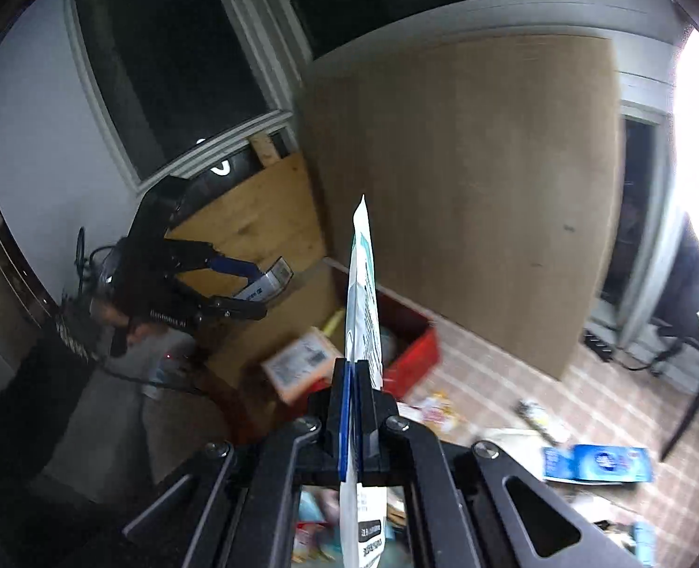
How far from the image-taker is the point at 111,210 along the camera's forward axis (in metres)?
0.445

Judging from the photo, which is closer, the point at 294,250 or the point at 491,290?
the point at 491,290

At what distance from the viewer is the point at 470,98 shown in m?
0.256

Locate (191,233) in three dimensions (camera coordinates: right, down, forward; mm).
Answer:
(-338, -109, 545)

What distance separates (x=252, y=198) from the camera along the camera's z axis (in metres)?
0.605

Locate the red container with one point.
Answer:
(411, 348)

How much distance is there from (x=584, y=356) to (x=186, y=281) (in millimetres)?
755

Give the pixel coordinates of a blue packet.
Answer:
(599, 463)

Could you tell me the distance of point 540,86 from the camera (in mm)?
183

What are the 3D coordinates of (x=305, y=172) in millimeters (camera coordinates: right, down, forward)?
(-108, -270, 657)

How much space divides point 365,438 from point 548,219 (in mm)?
291

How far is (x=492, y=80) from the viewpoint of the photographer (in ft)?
0.724

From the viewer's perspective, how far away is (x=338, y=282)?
541 mm

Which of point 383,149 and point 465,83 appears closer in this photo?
point 465,83

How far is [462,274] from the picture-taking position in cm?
39.1

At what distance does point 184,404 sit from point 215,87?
725 millimetres

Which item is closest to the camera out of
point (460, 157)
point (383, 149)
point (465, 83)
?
point (465, 83)

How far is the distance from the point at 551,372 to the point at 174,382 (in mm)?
731

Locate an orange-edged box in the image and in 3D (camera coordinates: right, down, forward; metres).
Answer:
(300, 361), at (-0.075, 0.117, 0.425)

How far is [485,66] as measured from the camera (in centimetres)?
21.6
